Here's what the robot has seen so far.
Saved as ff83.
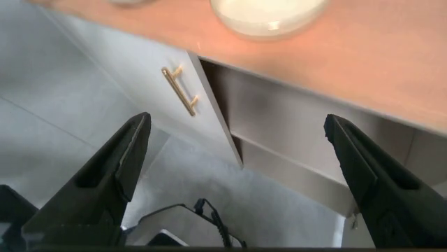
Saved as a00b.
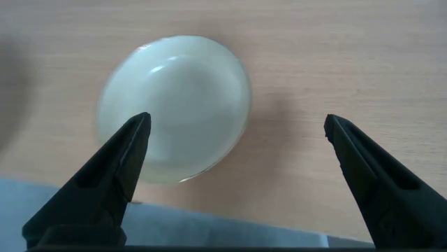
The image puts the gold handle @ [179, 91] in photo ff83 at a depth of 44.9 cm.
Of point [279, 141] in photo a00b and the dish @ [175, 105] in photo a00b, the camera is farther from the dish @ [175, 105] in photo a00b.
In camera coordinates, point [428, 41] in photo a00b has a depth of 20.2 cm.
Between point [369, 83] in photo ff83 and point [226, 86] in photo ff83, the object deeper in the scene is point [226, 86] in photo ff83.
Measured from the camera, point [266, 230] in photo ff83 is 84.8 cm away.
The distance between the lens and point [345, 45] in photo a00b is 21.7 cm.
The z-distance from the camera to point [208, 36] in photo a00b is 25.5 cm.
